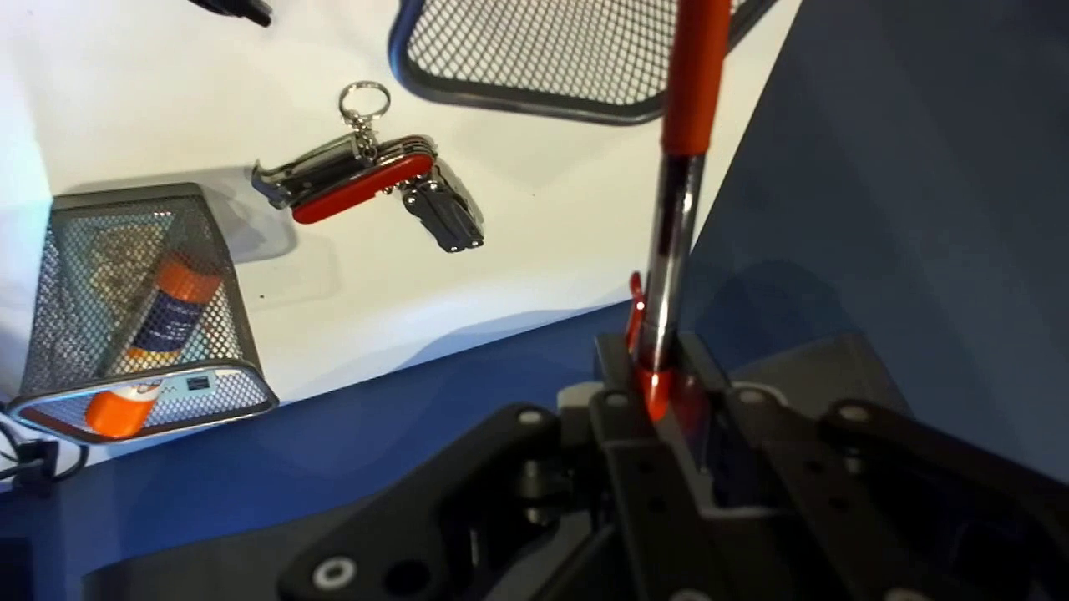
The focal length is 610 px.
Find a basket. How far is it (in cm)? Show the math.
Pixel: (117, 230)
Edges: (113, 191), (145, 438)
Size in the image = √((145 − 113)² + (438 − 191)²) = 249 px
Real size ≈ 13.7 cm
Depth = focal length × real size / size in the image = 610 × 13.7 / 249 = 33.6 cm
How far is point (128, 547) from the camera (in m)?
0.633
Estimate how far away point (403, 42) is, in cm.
14.6
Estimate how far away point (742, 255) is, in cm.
71.9
